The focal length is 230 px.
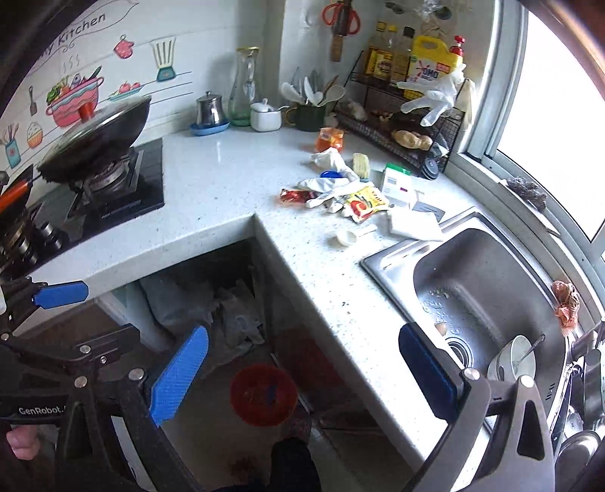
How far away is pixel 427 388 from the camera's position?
0.070m

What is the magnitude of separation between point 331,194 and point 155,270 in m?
0.292

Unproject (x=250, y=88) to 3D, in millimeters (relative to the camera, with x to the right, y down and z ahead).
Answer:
(-149, -482, 513)

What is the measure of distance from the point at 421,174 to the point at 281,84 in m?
0.463

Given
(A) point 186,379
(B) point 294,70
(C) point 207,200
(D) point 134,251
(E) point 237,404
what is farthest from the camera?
(E) point 237,404

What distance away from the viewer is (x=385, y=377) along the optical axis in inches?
7.17

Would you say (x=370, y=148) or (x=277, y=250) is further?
(x=370, y=148)

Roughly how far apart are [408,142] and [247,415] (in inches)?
36.76

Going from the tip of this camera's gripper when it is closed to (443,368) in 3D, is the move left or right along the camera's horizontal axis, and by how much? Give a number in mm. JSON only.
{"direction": "right", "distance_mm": 50}

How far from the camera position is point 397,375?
18.2 cm

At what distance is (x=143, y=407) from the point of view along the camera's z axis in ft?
0.154

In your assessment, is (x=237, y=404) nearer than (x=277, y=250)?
No

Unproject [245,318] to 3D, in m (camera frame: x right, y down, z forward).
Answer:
(-0.192, 0.208, 0.735)

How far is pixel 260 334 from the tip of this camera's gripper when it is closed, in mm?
711

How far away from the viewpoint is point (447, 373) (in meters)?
0.062

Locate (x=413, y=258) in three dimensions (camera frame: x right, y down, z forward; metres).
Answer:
(0.155, 0.003, 0.292)

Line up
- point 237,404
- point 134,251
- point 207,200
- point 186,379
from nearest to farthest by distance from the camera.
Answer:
point 186,379, point 134,251, point 207,200, point 237,404

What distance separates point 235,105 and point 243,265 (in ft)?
1.600

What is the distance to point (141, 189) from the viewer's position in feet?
1.120

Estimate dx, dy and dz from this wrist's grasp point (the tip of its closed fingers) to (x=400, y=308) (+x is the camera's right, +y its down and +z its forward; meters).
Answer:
(0.106, 0.021, 0.102)

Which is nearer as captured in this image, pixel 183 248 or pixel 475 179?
pixel 183 248

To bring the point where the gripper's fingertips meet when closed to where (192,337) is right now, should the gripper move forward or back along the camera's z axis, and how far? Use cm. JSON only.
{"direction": "back", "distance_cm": 4.1}

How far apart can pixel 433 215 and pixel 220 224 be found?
335 millimetres

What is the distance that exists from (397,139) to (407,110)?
3.23 inches

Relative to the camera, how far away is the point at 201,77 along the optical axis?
48.8 centimetres

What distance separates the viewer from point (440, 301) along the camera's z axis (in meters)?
0.461

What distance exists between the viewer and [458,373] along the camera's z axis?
6.1 centimetres
